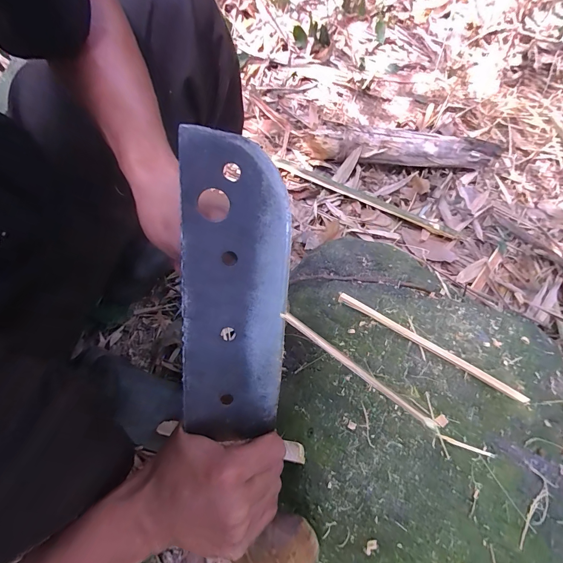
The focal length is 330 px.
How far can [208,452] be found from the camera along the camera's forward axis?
8.95 inches

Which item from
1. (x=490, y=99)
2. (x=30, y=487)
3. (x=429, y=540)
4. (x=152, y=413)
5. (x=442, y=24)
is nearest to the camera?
(x=30, y=487)

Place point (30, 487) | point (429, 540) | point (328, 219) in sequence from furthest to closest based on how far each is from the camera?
point (328, 219)
point (429, 540)
point (30, 487)

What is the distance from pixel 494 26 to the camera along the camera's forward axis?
115.9cm

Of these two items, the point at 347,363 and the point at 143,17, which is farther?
the point at 143,17

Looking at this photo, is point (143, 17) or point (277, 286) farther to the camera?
point (143, 17)

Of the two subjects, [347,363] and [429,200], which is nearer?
[347,363]

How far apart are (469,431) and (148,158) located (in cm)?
38.1

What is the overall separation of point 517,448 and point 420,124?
0.961 meters

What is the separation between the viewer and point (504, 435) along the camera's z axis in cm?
31.6

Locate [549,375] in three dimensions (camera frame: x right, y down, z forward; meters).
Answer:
(0.313, 0.110, 0.356)

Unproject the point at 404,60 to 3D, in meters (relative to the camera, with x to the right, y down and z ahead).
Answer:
(0.428, -0.757, 1.151)

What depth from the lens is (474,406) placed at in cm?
32.7

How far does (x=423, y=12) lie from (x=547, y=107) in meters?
0.564

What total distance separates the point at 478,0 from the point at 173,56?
4.631 ft

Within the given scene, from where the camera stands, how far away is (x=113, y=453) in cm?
27.2

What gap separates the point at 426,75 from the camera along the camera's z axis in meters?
1.097

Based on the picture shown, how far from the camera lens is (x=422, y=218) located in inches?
32.00

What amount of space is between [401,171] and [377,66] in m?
0.492

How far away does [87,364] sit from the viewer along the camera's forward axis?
0.401m

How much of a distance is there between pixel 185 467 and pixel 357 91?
45.80 inches

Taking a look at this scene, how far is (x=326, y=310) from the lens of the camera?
423 mm

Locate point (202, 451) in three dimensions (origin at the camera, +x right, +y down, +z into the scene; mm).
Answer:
(-56, 120, 229)
